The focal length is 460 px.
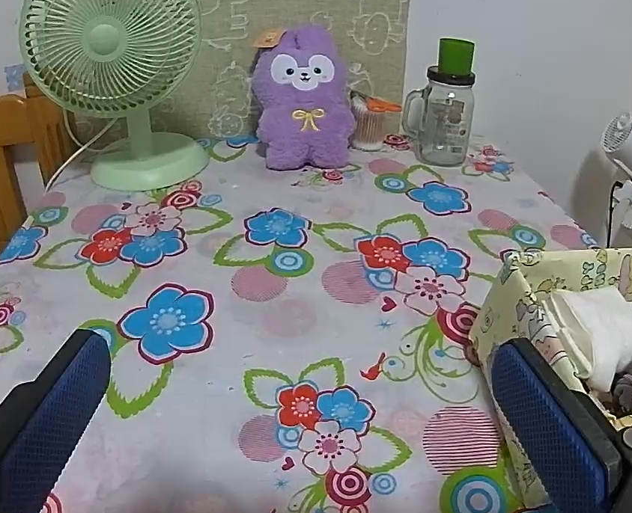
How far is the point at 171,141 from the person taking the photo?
2.159ft

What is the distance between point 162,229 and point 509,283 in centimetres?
37.3

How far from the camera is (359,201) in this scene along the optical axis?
0.569 metres

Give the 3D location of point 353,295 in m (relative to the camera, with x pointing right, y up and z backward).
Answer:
(0.035, -0.036, -0.425)

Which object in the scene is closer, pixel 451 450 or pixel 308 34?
pixel 451 450

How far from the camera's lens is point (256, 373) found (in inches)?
13.56

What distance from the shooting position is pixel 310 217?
535mm

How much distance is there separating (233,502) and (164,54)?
0.446 meters

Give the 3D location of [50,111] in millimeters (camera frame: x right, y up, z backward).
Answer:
(-424, 222, -620)

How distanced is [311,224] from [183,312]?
19.0 cm

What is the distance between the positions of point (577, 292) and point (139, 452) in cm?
32.3

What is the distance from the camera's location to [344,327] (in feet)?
1.277

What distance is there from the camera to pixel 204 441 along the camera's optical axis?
29.1cm

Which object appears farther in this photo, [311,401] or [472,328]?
[472,328]

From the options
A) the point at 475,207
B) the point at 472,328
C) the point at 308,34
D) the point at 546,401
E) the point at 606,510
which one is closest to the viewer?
the point at 606,510

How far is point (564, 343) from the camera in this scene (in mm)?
270

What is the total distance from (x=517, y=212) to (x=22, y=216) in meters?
0.827

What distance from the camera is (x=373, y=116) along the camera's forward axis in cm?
66.9

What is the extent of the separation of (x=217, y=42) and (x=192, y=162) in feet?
0.669

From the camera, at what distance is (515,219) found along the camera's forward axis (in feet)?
1.788

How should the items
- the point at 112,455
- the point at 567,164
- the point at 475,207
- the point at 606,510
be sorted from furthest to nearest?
1. the point at 567,164
2. the point at 475,207
3. the point at 112,455
4. the point at 606,510

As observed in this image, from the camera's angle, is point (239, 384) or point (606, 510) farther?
point (239, 384)

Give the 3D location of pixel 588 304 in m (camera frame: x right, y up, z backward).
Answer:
(0.187, -0.038, -0.278)
